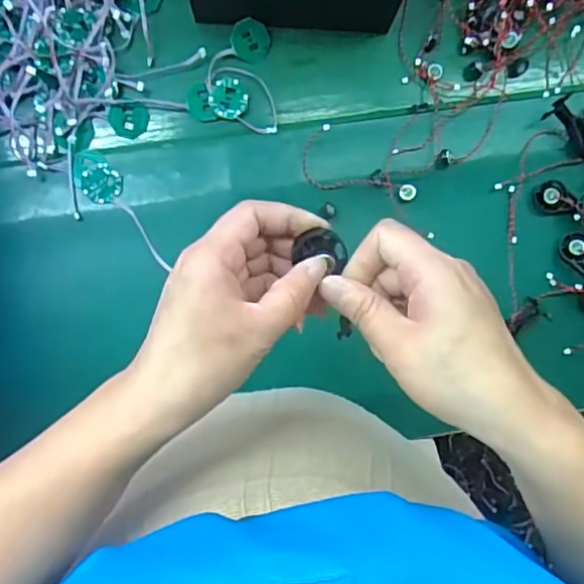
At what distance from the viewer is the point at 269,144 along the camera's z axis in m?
0.533

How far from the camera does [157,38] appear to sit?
1.775ft

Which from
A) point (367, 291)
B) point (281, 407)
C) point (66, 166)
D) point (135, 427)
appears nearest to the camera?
point (135, 427)

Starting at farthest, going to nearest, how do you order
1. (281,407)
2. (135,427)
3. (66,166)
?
1. (66,166)
2. (281,407)
3. (135,427)

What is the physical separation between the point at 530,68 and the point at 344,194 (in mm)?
215

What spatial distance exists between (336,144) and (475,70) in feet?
0.490

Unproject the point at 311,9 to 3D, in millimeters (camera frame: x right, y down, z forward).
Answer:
(18, -258, 532)

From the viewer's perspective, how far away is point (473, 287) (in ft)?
0.871

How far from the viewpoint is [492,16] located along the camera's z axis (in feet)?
1.708

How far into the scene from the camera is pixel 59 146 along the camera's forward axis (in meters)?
0.524

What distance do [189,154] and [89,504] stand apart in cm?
35.3

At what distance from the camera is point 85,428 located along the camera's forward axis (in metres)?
0.265

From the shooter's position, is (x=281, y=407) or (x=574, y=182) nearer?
(x=281, y=407)

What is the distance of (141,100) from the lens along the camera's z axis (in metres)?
0.528

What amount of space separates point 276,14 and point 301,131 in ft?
0.353

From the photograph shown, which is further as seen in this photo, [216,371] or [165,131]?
[165,131]

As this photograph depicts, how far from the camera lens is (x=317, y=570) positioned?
18.9 centimetres

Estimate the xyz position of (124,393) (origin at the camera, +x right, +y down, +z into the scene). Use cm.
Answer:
(-7.6, 4.6, 26.3)

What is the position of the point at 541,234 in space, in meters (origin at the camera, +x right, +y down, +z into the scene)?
(0.230, -0.054, 0.538)

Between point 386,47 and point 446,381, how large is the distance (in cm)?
39.5

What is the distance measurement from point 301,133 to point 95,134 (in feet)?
0.620

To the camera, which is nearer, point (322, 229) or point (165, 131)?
point (322, 229)

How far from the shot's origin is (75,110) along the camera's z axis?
1.679ft
